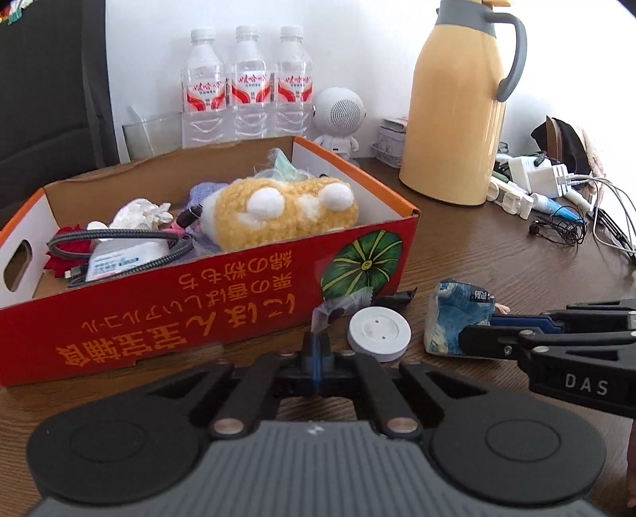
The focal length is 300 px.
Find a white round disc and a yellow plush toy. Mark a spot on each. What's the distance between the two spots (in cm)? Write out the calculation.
White round disc: pixel (378, 333), depth ≈ 17.8 cm
Yellow plush toy: pixel (250, 212), depth ≈ 16.8 cm
Offset across the image ≈ 10.5 cm
Depth offset = 17.8 - 16.8 = 1.0 cm
Total distance = √(offset across the image² + depth offset²) = √(10.5² + 1.0²) = 10.5 cm
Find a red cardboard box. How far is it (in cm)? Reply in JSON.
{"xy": [235, 284], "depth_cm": 14.7}
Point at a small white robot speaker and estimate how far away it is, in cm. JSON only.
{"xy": [338, 108], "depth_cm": 38.4}
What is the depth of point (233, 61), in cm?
31.8
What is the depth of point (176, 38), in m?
0.29
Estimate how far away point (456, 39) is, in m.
0.26
